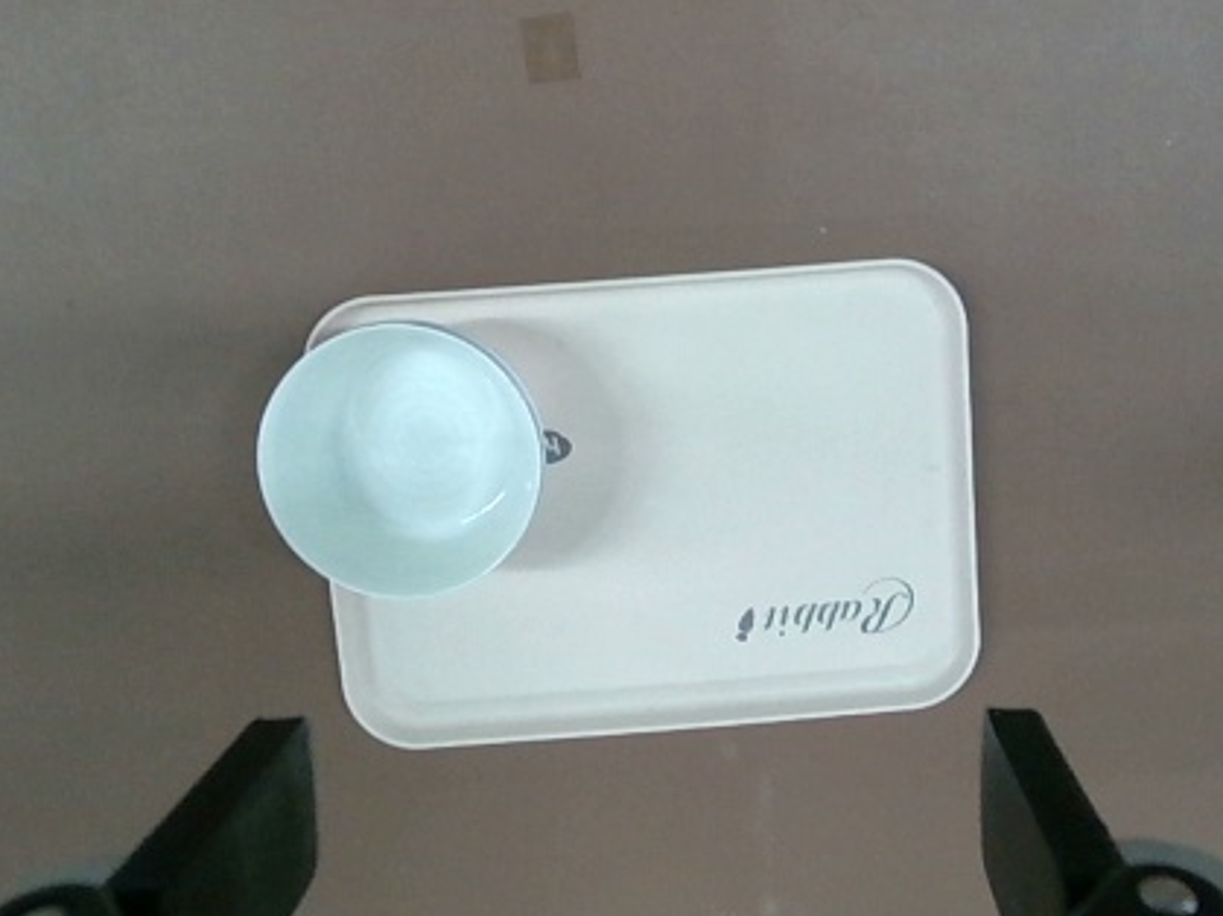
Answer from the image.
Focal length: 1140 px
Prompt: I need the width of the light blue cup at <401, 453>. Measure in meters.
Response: 0.119 meters.

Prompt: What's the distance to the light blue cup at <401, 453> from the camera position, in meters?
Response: 0.518 meters.

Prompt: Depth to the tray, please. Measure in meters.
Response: 0.546 meters.

